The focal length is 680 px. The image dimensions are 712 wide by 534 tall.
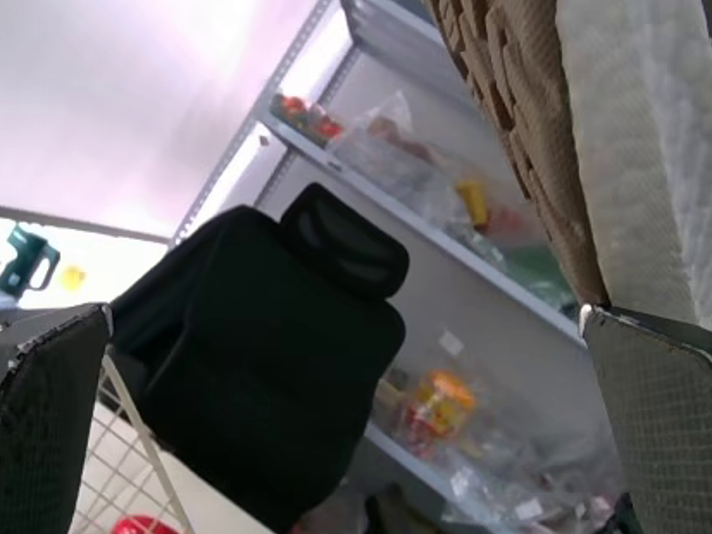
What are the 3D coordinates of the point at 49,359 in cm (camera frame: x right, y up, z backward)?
(-3.5, -1.1, -7.4)

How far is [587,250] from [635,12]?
0.118ft

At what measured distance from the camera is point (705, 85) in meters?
0.09

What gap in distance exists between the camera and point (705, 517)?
0.08 metres

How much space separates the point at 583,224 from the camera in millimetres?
104

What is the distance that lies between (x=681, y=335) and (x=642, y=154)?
0.02 meters

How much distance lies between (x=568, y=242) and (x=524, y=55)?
0.03 metres

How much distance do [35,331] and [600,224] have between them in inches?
3.05

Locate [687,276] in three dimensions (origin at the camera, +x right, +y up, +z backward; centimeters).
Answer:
(4.6, -0.1, -10.1)

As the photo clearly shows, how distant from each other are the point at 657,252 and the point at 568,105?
0.083 ft

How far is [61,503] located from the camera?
0.08m

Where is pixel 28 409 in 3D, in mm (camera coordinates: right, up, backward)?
(-35, -15, -69)

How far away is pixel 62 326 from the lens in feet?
0.27

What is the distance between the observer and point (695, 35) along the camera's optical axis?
0.08 m

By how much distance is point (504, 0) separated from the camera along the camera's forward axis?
95mm

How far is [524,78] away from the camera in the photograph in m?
0.10

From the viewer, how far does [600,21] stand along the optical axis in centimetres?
8.4
